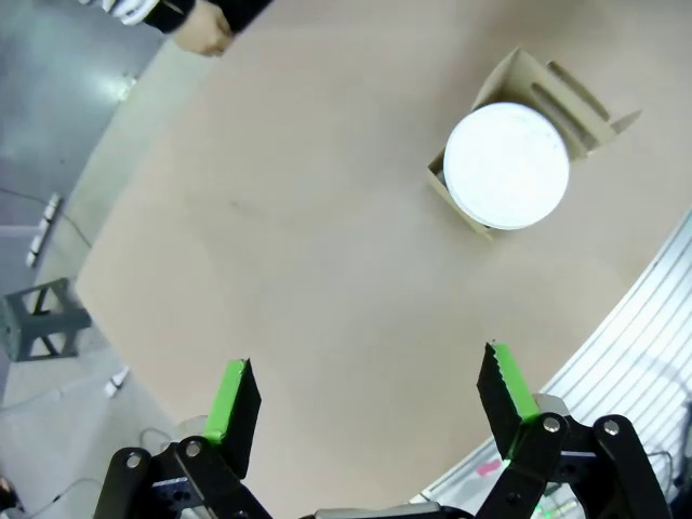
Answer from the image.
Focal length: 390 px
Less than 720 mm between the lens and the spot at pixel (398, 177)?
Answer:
yes
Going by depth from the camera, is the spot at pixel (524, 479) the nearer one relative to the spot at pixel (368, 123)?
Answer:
yes
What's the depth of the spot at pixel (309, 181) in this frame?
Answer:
464 mm
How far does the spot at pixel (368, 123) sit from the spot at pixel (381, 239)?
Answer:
139 mm
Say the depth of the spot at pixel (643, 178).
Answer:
367 mm
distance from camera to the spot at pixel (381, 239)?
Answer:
447 mm
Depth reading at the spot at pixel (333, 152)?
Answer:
456 mm
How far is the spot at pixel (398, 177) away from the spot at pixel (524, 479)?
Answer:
394 mm
